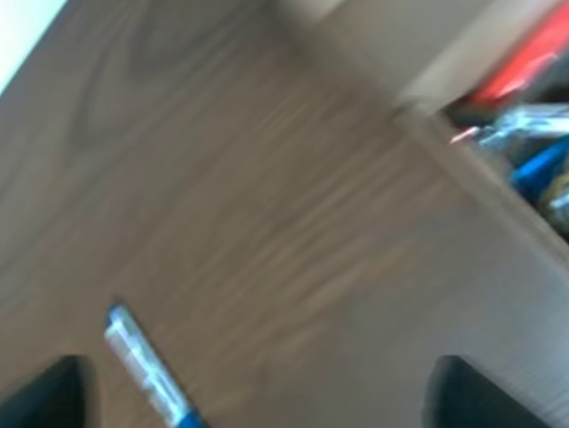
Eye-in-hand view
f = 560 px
Operator: In three-dimensional space, how far apart are the spot at (x=376, y=156) and the spot at (x=265, y=293)? Roughly is fine. Write numbers in words.
Robot: One hundred twenty-seven millimetres.
Operator: Give the pixel coordinates of a slim white marker pen. Don't guess: give skip if it isn't shown.
Robot: (x=159, y=385)
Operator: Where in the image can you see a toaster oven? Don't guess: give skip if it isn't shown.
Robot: skip
